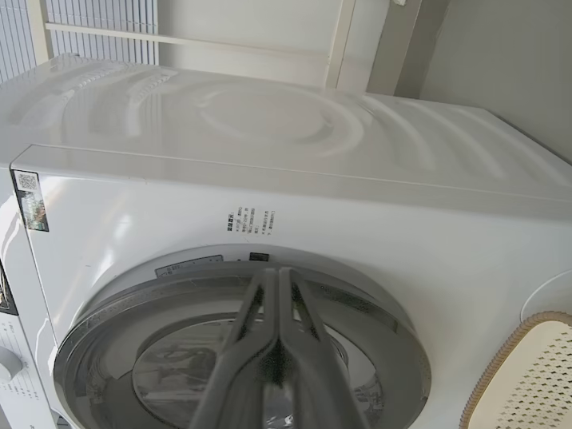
- Not the pixel distance, the real one: how far is the spot at pixel <312, 80> from the spot at pixel <476, 220> (cm)?
- 88.9 cm
- How far away does the spot at pixel <312, 80> sit from the point where this was shot (cm)?
- 119.2 cm
- In this image, which is closer: the spot at pixel <529, 37> or the spot at pixel <530, 410>?
- the spot at pixel <530, 410>
- Depth estimate for the spot at pixel <457, 255>, please. [cm]
- 43.9 cm
- How far does the spot at pixel <457, 255> sit from the spot at pixel <558, 152> (cm)?
- 31.8 cm
- I need to know if the spot at pixel <476, 220> is closer than 30 cm to the camera.
- nope
- Which of the spot at pixel <450, 172> and the spot at pixel <558, 152> is the camera farther from?
- the spot at pixel <558, 152>
- Please compute the straight-line distance between the spot at pixel <530, 410> and the spot at pixel <529, 37>. [cm]
- 59.8 cm
